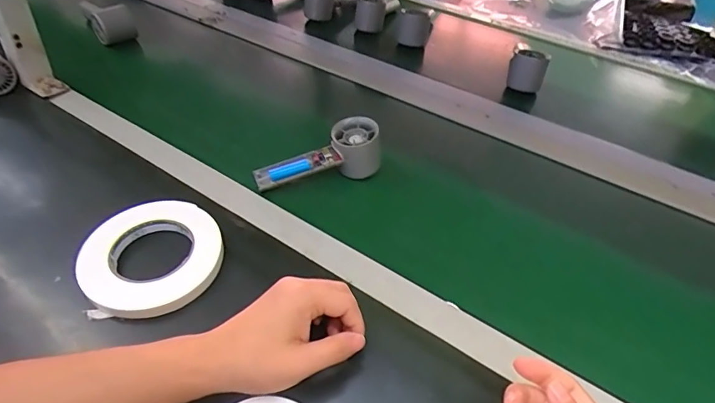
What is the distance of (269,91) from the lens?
96.7cm

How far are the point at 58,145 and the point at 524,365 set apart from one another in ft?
2.025

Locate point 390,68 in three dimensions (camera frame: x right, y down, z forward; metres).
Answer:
(0.055, -0.227, 0.781)

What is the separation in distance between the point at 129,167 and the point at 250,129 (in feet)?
1.891

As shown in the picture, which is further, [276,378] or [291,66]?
[291,66]

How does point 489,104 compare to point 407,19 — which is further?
point 407,19

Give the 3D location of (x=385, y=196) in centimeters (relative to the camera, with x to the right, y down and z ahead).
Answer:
(3.7, -0.7, 60.2)

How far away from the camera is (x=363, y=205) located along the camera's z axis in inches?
23.19

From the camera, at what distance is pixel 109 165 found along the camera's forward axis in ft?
1.962

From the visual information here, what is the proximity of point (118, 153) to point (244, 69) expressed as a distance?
38.6 centimetres

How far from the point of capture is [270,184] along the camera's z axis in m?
0.545

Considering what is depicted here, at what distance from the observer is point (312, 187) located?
1.852ft

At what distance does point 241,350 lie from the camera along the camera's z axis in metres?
0.344

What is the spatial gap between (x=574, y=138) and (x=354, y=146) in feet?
1.159

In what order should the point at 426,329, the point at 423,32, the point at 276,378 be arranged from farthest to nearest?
the point at 423,32 → the point at 426,329 → the point at 276,378

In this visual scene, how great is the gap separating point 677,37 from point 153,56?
102.1cm

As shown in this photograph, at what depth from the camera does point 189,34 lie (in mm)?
969

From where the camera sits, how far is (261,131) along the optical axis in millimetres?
1094

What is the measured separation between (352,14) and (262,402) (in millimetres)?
813

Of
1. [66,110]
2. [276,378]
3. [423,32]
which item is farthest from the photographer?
[423,32]

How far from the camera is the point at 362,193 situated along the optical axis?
0.590 m

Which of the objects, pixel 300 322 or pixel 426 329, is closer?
pixel 300 322

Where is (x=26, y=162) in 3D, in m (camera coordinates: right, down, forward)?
(-0.432, -0.051, 0.594)
